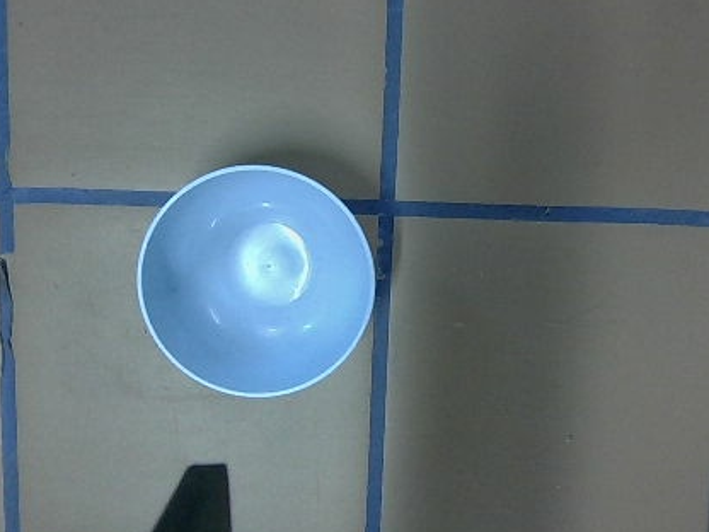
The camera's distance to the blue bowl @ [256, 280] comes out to 49.9 centimeters.
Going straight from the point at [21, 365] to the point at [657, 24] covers 45.7 centimeters.
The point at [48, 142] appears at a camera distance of 49.7 centimeters.
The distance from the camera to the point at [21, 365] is 52.5 centimeters.
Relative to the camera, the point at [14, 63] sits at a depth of 48.9 centimeters.
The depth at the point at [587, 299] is 50.5 centimeters.
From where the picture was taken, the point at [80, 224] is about 50.7 centimeters away.
